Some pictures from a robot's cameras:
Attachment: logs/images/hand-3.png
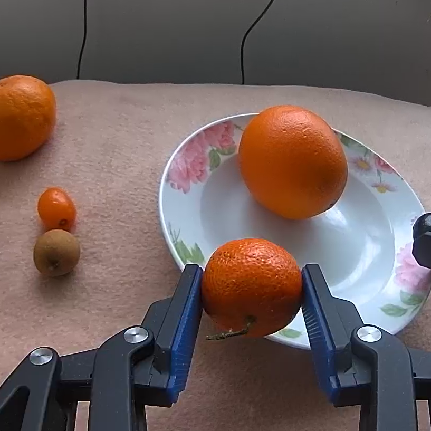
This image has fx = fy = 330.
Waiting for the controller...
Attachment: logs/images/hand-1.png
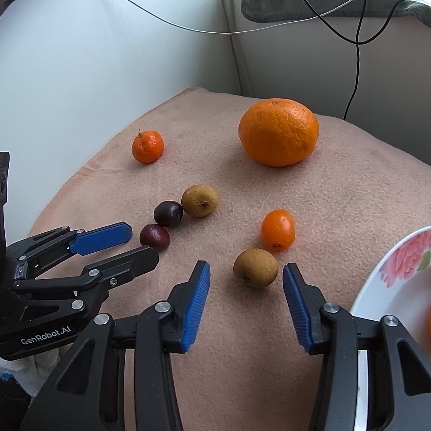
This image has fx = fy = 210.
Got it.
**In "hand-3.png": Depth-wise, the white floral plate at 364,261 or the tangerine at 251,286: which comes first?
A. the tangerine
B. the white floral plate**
A

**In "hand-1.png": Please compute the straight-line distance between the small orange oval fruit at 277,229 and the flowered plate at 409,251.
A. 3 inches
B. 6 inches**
A

